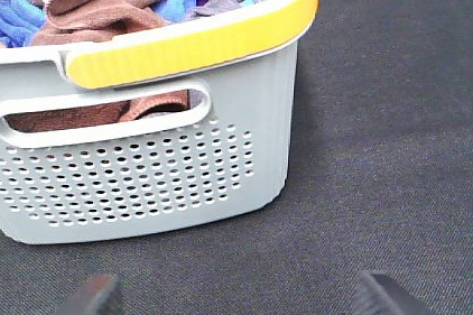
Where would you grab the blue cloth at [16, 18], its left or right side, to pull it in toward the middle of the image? Right.
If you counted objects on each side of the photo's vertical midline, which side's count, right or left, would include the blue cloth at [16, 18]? Left.
